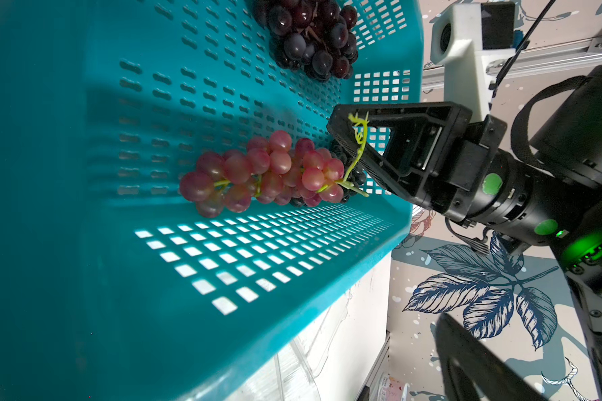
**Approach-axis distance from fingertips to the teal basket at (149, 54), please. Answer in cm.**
9.3 cm

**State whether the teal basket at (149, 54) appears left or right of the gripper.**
left

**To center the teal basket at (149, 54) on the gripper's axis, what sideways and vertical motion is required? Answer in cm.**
left 10.2 cm, then up 9.6 cm

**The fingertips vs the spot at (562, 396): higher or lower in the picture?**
higher

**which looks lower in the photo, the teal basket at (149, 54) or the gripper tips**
the gripper tips

